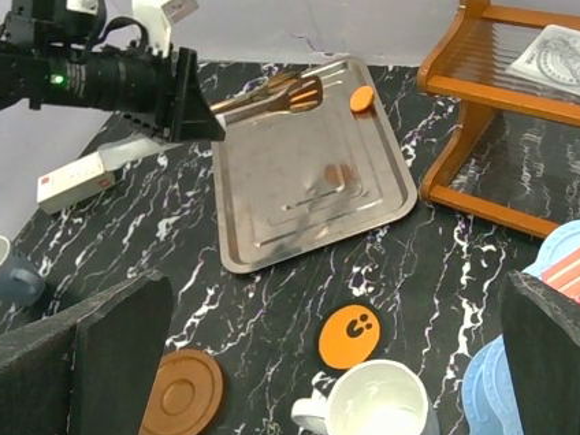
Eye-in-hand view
What distance is the spot at x=81, y=84 from the camera at? A rough figure will do.
Answer: 57 cm.
If I'm looking through this camera, how far away is the spot at x=292, y=361? A rough figure will do.
Answer: 65 cm.
Give the depth of the spot at x=510, y=350 relative to the camera. A rough figure will do.
Answer: 13 cm.
depth check: the spot at x=417, y=350 beyond the spot at x=311, y=44?
Answer: No.
If you stretched a string from the spot at x=463, y=387 straight to the spot at x=417, y=350, how long would it be? A rough figure will do.
Answer: 7 cm.
Quick one: depth of the spot at x=463, y=387? A rough figure will do.
Answer: 54 cm.
For this image, determine the depth of the spot at x=342, y=405. A rough figure will do.
Answer: 51 cm.
